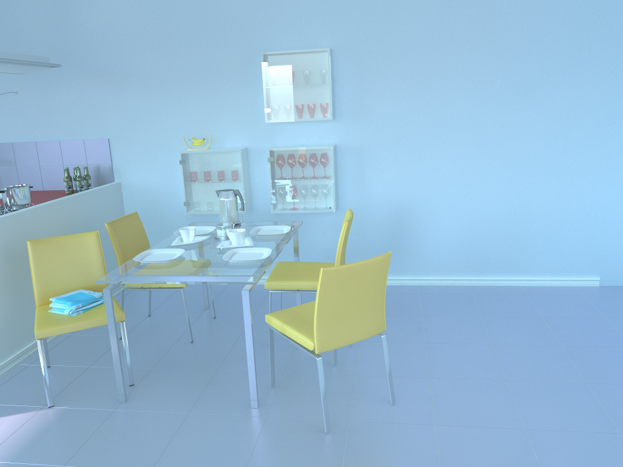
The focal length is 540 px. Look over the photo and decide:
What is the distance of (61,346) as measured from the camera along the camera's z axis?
3135 mm

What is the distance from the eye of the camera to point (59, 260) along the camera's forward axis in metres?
2.77

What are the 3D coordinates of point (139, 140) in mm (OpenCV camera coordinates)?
(-1259, -682, 3939)

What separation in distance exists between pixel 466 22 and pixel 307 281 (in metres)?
1.96

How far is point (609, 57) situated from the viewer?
3.35 meters

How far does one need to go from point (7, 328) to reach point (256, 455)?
164cm

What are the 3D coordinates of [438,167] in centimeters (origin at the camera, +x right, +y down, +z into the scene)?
(86, -45, 366)

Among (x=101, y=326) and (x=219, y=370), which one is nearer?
(x=219, y=370)

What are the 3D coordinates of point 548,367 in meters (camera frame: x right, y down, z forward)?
(1.15, 0.65, 2.63)

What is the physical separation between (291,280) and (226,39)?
1.81 metres

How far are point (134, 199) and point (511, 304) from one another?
2.77 m

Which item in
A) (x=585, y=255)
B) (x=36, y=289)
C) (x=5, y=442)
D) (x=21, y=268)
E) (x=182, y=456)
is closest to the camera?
(x=182, y=456)

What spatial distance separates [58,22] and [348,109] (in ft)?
7.06

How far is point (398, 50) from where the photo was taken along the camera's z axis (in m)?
3.52

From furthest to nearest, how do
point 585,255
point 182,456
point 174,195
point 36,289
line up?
point 174,195, point 585,255, point 36,289, point 182,456

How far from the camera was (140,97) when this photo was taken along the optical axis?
3860mm

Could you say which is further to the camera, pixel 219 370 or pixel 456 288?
pixel 456 288

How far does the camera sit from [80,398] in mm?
2548

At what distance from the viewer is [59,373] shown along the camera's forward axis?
2.81 m

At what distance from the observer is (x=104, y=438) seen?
7.31 ft

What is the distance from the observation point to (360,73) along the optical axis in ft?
11.8

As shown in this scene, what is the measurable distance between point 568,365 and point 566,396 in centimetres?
31

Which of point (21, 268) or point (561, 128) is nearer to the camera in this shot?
point (21, 268)
